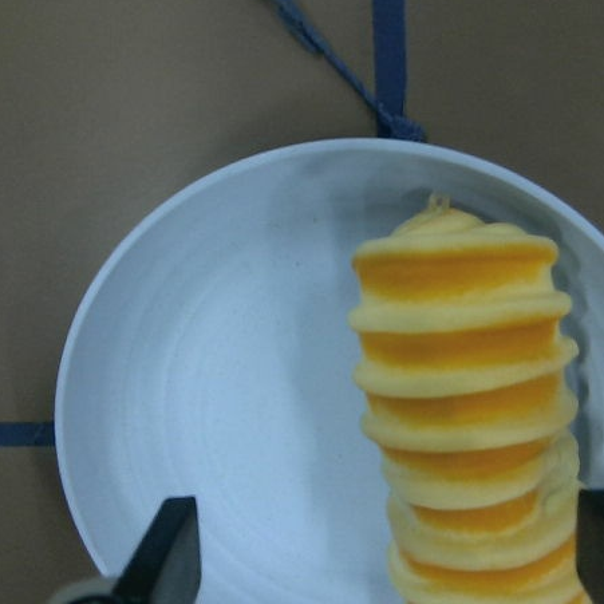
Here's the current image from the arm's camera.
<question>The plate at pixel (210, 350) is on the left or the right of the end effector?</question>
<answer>From what I can see, left.</answer>
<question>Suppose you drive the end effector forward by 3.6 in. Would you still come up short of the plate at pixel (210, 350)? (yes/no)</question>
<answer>No.</answer>
